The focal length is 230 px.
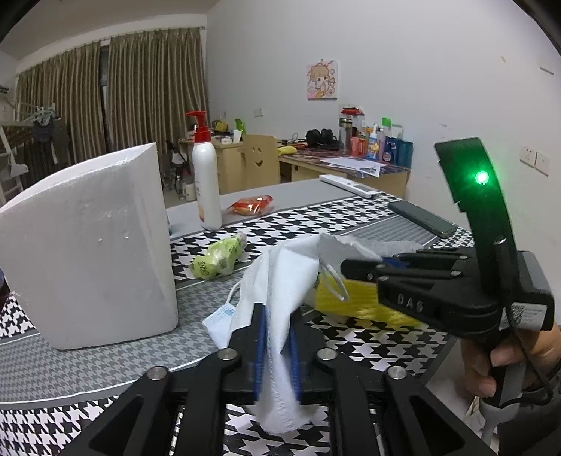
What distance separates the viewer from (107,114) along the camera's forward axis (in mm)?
2462

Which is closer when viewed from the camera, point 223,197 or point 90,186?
point 90,186

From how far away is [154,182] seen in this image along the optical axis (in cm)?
22.1

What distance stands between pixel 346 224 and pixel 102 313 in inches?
15.25

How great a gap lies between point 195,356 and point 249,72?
8.888ft

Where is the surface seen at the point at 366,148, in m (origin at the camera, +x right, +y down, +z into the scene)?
(0.490, -0.462, 1.210)

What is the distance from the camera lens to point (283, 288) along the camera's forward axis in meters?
0.110

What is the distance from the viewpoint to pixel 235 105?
101.59 inches

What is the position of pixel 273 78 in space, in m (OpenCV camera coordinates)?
(-0.059, -1.417, 1.852)

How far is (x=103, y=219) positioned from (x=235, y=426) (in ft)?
0.563

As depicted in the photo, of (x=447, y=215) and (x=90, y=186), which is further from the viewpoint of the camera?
(x=447, y=215)

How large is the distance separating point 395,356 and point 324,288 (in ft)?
0.312

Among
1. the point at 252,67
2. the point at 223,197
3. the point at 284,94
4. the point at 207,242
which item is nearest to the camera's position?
the point at 207,242

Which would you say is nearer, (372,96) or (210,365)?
(210,365)

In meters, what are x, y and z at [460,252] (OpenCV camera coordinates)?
(0.149, 0.016, 0.146)

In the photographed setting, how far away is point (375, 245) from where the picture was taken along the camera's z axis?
31.3 cm

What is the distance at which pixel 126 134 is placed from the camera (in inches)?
107.86

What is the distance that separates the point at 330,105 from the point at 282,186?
1184 millimetres

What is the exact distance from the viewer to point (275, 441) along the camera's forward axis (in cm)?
10.6

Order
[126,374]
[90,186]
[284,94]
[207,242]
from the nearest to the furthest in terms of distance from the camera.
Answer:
[90,186], [126,374], [207,242], [284,94]

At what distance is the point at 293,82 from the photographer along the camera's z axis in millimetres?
1660

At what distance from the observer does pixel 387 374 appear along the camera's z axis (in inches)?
2.29

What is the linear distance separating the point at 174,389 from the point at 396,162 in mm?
1321
